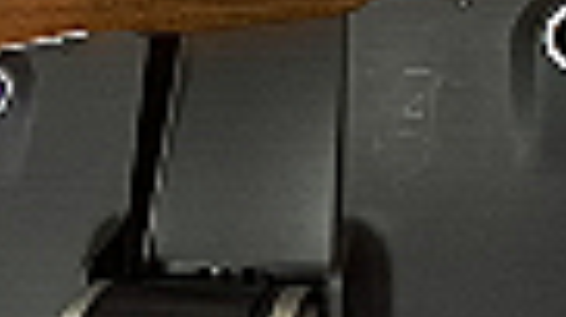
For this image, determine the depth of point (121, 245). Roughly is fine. 0.49 metres
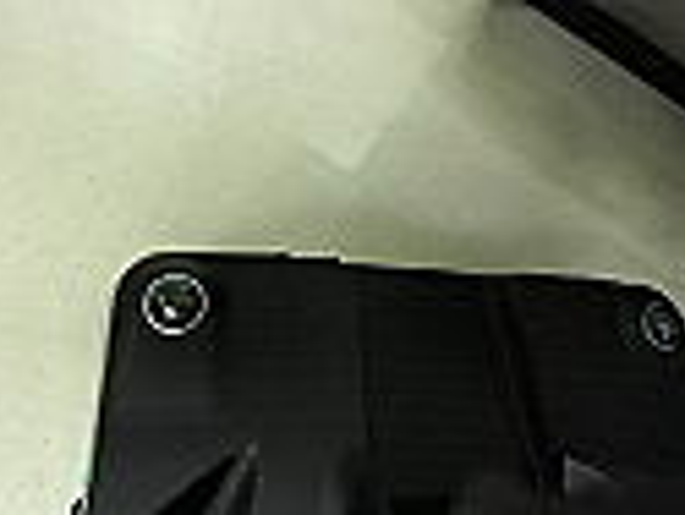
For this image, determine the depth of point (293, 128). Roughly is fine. 0.86 metres
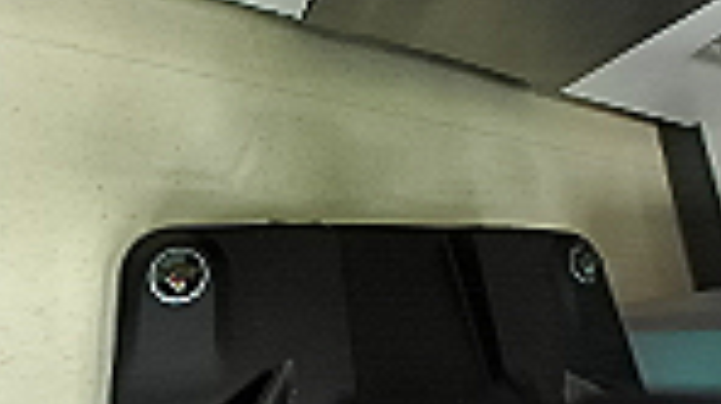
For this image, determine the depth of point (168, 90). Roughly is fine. 0.76 metres
